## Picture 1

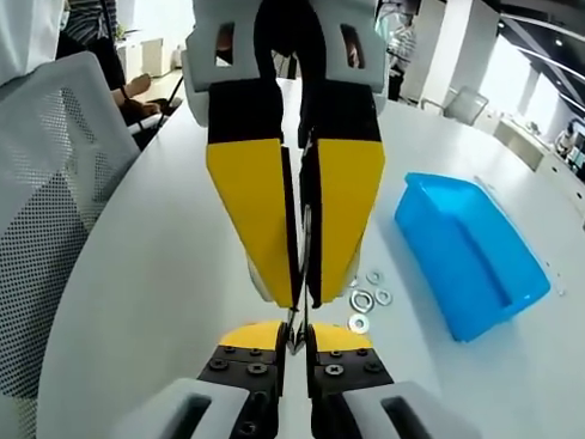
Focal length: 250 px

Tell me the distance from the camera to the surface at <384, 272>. 20.2 cm
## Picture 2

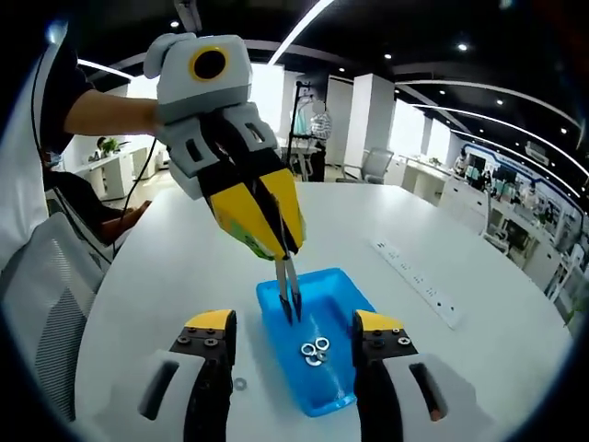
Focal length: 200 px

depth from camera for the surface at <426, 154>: 452.0 cm
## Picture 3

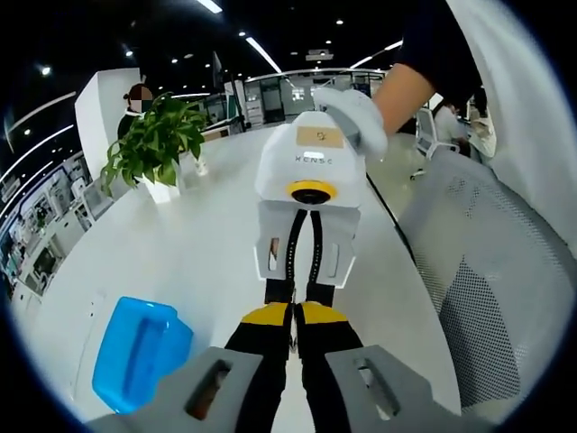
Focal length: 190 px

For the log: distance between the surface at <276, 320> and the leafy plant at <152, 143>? 49.3 cm
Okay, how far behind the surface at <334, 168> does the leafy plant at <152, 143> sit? 26.4 cm
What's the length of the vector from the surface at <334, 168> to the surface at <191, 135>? 52.3 cm
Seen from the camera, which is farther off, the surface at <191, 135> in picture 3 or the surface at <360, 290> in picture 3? The surface at <191, 135> in picture 3
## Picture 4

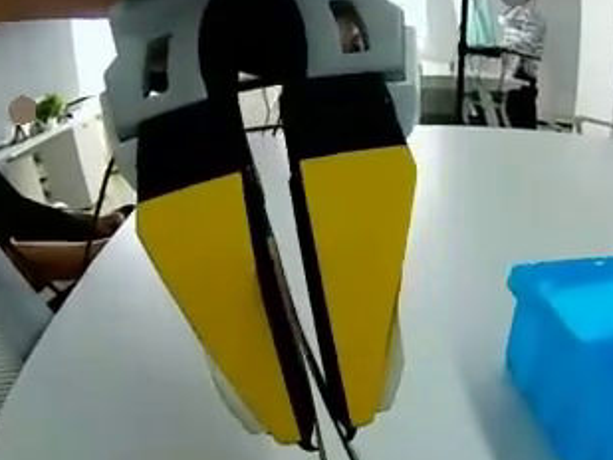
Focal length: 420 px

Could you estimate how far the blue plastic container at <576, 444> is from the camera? 11.7 cm
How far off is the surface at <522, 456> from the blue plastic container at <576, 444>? 2.6 cm
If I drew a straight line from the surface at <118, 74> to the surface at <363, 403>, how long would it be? 9.4 cm
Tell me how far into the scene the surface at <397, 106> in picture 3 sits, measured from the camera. 18.5 cm
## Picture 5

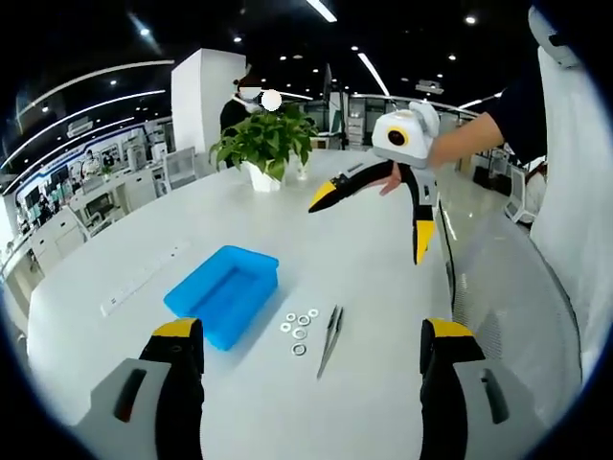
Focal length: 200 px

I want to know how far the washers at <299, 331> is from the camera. 26.0 cm
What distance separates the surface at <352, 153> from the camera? 154.7 cm
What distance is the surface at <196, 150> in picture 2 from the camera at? 10.9 cm
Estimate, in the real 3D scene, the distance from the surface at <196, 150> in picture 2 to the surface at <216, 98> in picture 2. 4.9 cm
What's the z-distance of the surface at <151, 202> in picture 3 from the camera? 57.4 cm
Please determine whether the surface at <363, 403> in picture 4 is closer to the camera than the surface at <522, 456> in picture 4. Yes
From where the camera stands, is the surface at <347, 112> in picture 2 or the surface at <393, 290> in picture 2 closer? The surface at <393, 290> in picture 2
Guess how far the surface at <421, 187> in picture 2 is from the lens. 269.7 cm
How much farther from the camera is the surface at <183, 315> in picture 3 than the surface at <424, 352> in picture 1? 6.0 cm
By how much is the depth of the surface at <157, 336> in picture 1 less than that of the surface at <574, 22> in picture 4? 325.1 cm
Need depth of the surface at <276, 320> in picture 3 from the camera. 8.7 cm
